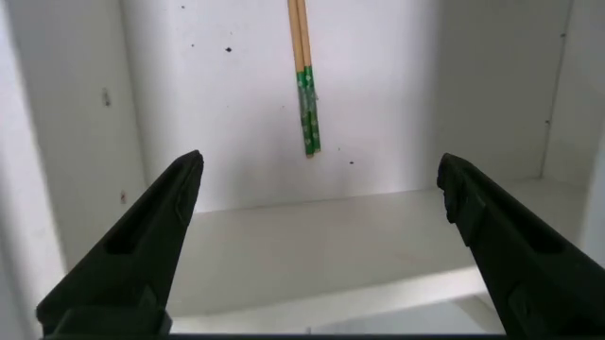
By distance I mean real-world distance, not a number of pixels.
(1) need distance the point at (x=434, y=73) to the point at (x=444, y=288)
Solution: About 18.9 cm apart.
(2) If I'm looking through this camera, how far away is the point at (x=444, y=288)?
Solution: Its depth is about 16.1 cm.
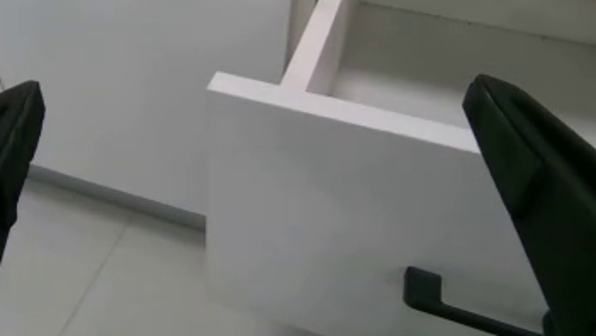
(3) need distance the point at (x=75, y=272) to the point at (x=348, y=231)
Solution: About 53.0 cm apart.
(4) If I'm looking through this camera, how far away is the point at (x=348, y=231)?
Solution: Its depth is about 35.1 cm.
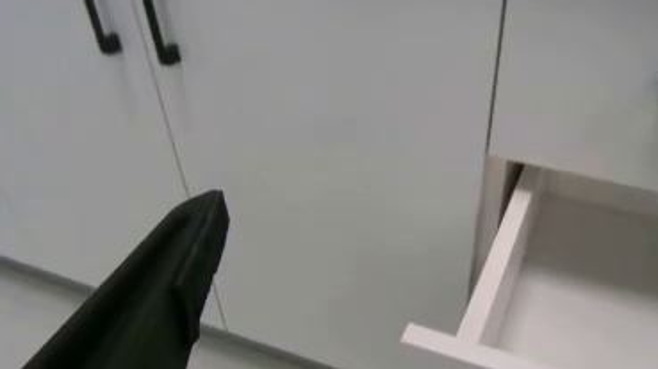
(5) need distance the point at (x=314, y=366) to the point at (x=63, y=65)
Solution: About 53.7 cm apart.
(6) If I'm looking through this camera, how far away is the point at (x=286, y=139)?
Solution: Its depth is about 64.1 cm.
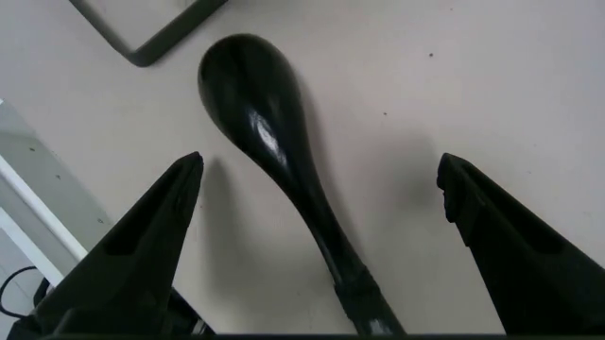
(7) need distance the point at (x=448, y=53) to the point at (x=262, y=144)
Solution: About 9.5 cm apart.
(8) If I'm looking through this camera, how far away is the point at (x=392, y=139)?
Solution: Its depth is about 13.1 cm.
